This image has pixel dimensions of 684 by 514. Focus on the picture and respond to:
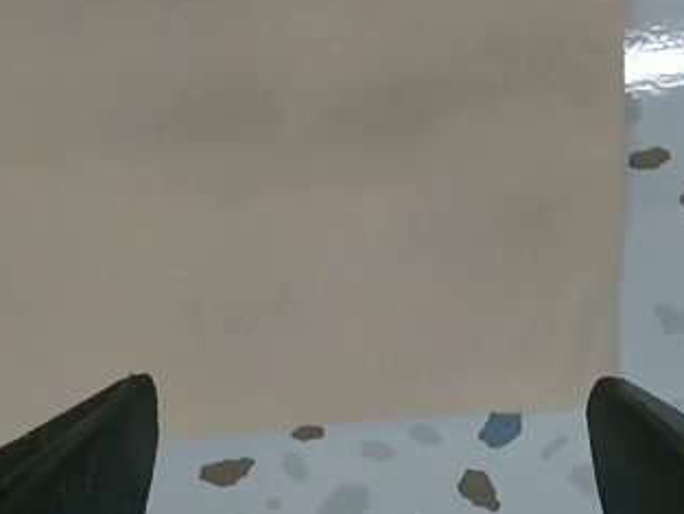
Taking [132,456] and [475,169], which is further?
[475,169]

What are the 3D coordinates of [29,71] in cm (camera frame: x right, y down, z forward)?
(-7.8, -4.6, 22.0)

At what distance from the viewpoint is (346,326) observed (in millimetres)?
249

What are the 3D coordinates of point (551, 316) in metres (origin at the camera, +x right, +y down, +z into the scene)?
(0.060, 0.017, 0.244)

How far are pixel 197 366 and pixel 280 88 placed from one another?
89mm

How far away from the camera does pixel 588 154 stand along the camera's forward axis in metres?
0.22

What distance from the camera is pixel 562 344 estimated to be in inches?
9.77

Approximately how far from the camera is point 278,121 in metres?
0.22

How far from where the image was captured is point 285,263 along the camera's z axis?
0.790 feet

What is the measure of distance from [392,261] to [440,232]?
0.02 meters

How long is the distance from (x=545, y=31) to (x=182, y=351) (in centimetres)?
13.5

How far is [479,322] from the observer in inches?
9.69

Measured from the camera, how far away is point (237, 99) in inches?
8.69

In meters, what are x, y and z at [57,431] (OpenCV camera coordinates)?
(-0.038, 0.024, 0.116)

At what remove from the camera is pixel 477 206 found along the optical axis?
0.755ft

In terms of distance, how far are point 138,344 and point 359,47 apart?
0.358 feet

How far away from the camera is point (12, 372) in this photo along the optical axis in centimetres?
26.3

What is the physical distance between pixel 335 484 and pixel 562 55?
15.2 centimetres

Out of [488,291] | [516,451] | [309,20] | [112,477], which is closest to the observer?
[112,477]

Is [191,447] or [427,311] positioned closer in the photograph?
[427,311]

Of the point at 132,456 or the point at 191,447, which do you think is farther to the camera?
the point at 191,447

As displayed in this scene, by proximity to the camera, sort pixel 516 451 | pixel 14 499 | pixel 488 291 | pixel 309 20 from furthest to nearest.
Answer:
1. pixel 516 451
2. pixel 488 291
3. pixel 309 20
4. pixel 14 499
